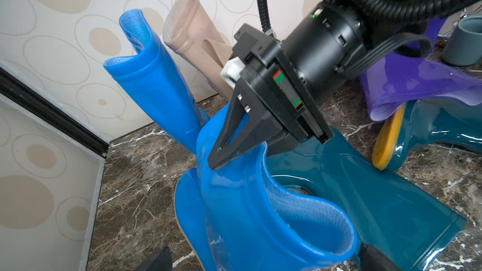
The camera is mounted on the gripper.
To bring the beige boot near <188, 25> within the gripper's grasp, should the gripper travel toward the camera image's left side?
yes
If the camera focused exactly on the blue boot near <147, 74>, would the beige boot near <188, 25> be blurred because it lies behind the focus or in front of the focus?
behind the focus
